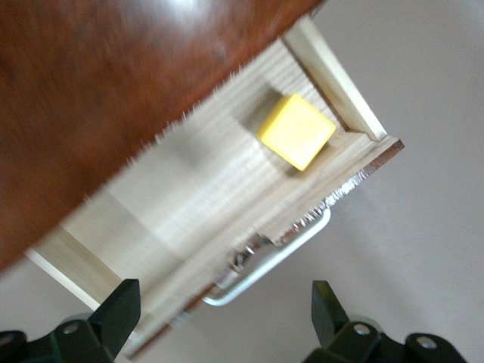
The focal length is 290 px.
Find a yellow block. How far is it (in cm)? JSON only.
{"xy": [296, 131], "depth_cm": 25.3}
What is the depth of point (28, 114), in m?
0.20
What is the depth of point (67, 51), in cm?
19.6
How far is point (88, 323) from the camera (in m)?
0.11
